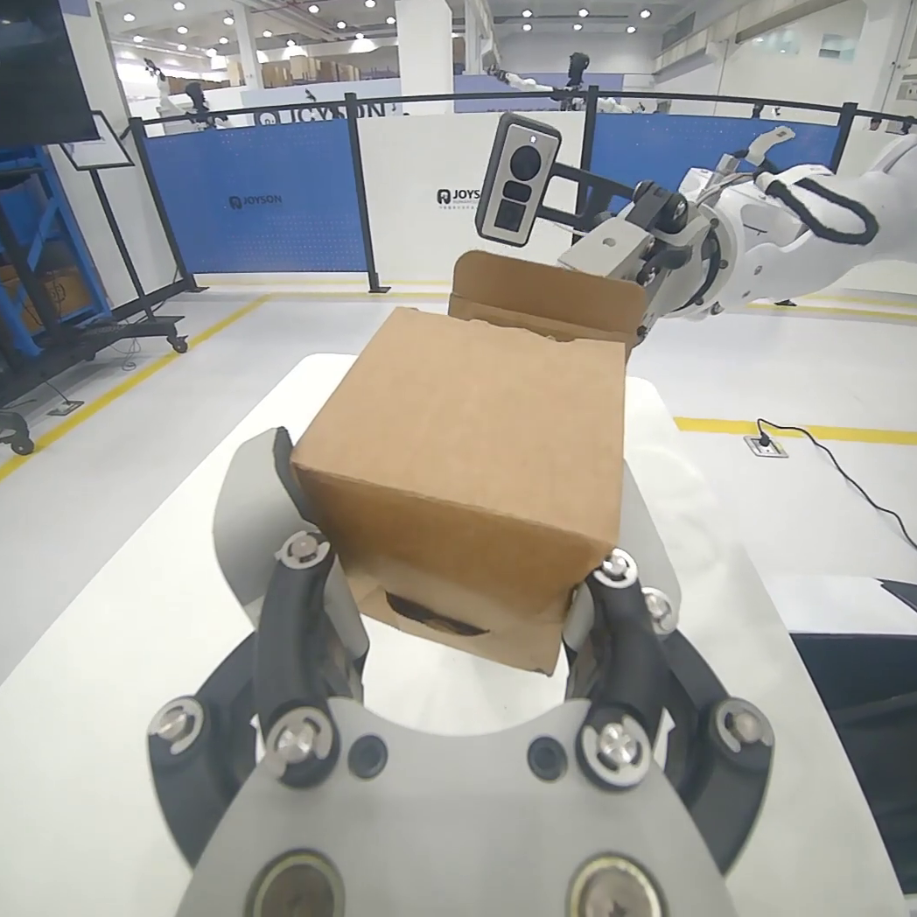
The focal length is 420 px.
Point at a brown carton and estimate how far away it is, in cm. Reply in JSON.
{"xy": [462, 465], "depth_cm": 9.4}
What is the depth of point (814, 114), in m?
2.275
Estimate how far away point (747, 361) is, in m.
2.101
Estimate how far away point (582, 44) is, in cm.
491.6
